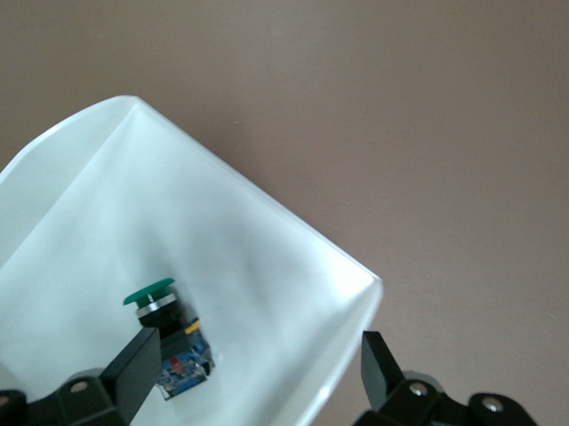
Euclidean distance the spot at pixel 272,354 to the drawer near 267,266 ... 67 millimetres
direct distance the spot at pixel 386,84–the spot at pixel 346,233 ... 152 millimetres
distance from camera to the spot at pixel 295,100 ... 340 millimetres
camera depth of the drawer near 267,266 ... 272 millimetres
